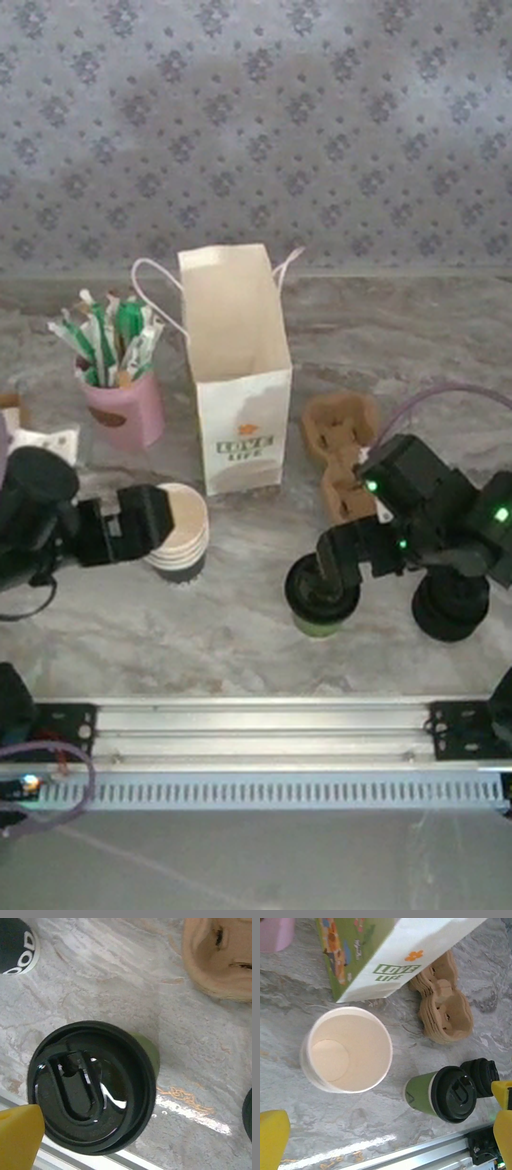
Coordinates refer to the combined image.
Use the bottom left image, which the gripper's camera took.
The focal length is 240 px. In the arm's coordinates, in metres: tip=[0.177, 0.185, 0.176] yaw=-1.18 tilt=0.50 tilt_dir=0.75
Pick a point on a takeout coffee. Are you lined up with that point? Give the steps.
Takeout coffee: at (91, 1085)
Spot straight below the gripper: (187, 1060)
Offset right in the picture ≈ -0.048 m
Offset up in the picture ≈ 0.001 m
Picture right, in the arm's axes = (cos(yaw), sin(yaw)) = (cos(-1.18), sin(-1.18)) = (0.381, -0.925)
Picture up, in the arm's axes = (-sin(yaw), cos(yaw)) = (0.925, 0.381)
Move = offset right * picture right + offset up * picture up = -0.048 * (0.381, -0.925) + 0.001 * (0.925, 0.381) = (-0.017, 0.045) m
Goal = tip + move = (0.177, 0.185) + (-0.017, 0.045) = (0.160, 0.230) m
Length of the move = sqrt((-0.017)^2 + 0.045^2) = 0.048 m
Lined up (within 0.02 m)? 0.048 >= 0.02, so no
